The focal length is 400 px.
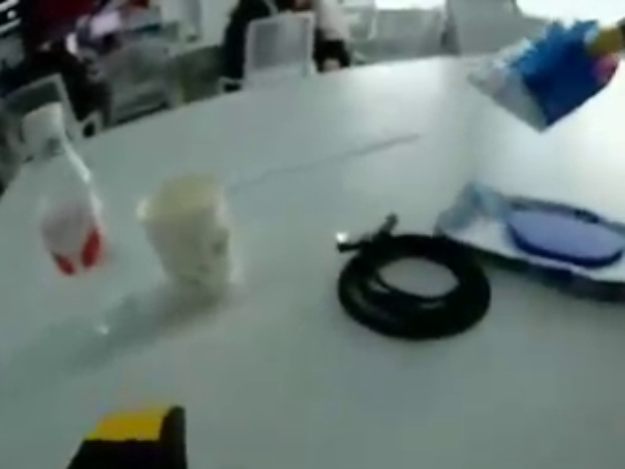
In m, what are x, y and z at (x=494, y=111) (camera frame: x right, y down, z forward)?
(0.320, -0.227, 0.654)

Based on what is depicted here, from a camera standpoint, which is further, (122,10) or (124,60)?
(122,10)

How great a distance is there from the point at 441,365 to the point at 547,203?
224 mm

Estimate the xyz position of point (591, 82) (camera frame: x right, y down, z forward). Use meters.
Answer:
(0.245, -0.144, 0.285)

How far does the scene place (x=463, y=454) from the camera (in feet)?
0.577

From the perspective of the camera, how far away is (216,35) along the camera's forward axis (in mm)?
4845

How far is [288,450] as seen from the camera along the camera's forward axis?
19.8 centimetres

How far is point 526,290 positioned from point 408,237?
0.349 feet

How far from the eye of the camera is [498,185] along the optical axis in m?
0.412

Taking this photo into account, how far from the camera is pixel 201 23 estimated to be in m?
4.705

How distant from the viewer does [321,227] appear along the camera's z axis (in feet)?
1.259

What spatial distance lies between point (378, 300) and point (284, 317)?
0.069 m

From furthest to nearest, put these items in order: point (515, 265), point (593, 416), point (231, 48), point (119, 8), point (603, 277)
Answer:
1. point (119, 8)
2. point (231, 48)
3. point (515, 265)
4. point (603, 277)
5. point (593, 416)

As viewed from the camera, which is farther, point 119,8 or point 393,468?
point 119,8

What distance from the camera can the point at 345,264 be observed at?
33.1cm

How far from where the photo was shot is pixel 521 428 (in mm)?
179

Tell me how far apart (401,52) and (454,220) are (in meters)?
2.538
